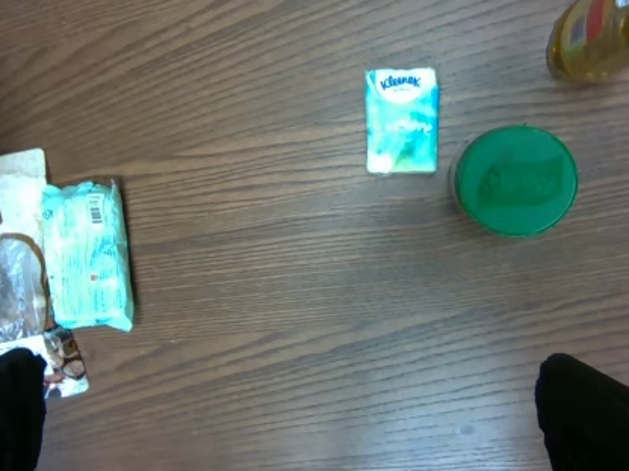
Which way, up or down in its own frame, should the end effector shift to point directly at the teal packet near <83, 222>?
down

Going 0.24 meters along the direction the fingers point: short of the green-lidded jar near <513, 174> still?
No.

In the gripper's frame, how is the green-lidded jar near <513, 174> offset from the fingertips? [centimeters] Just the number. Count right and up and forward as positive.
12.1, -3.4, 19.2

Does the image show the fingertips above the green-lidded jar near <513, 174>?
No.

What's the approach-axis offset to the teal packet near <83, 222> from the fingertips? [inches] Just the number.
11.7

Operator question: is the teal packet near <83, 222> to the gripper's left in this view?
Yes.

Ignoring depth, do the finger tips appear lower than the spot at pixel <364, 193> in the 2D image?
Yes.

